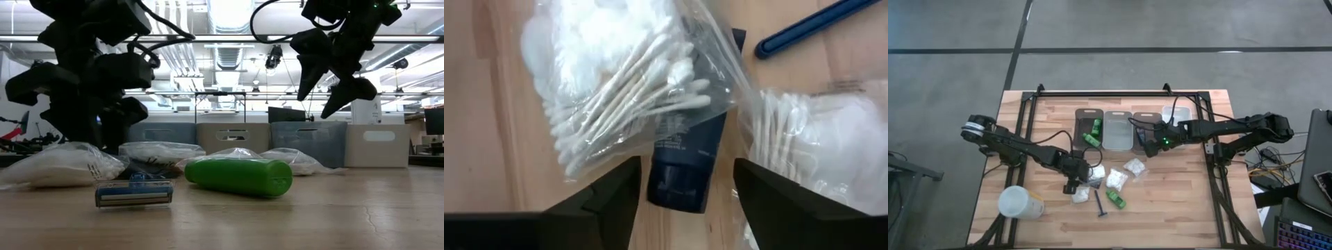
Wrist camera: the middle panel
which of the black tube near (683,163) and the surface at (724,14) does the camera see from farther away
The surface at (724,14) is further.
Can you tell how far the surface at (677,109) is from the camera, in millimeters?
The surface at (677,109) sits about 95 mm away.
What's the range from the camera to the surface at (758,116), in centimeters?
Around 10.3 cm.
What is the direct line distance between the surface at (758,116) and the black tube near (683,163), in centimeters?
Roughly 4.1 cm in a straight line.
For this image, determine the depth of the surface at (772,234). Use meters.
It's roughly 0.075 m from the lens.
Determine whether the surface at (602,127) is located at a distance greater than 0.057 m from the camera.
yes
